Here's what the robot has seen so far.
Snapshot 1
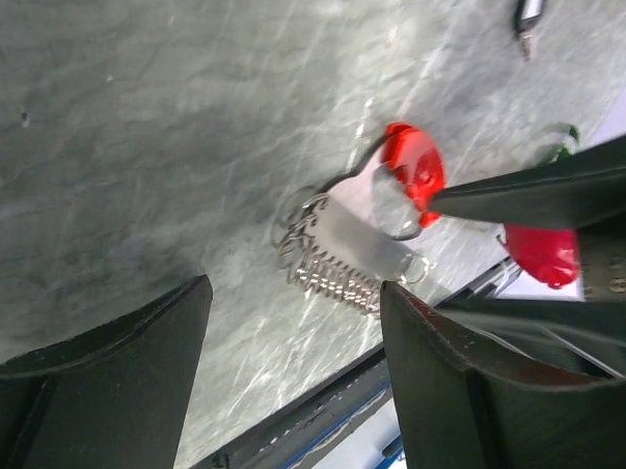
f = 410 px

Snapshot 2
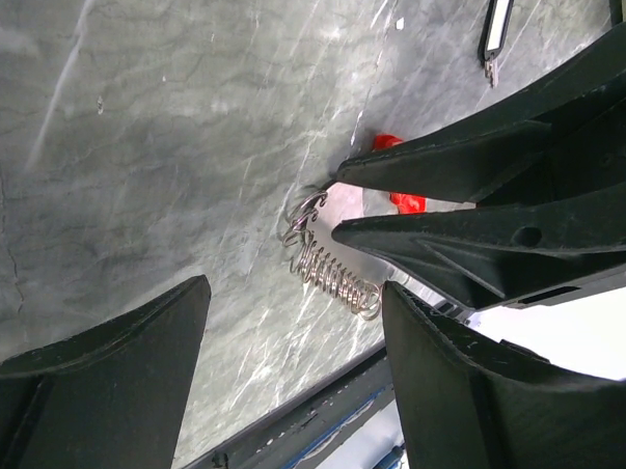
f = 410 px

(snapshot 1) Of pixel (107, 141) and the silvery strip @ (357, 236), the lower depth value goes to pixel (107, 141).
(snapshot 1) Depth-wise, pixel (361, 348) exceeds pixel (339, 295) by 8.9 centimetres.
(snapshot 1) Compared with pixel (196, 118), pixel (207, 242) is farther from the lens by 3.0 centimetres.
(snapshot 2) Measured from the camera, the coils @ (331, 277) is 25.5 centimetres away.
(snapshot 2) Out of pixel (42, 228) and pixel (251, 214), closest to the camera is pixel (42, 228).
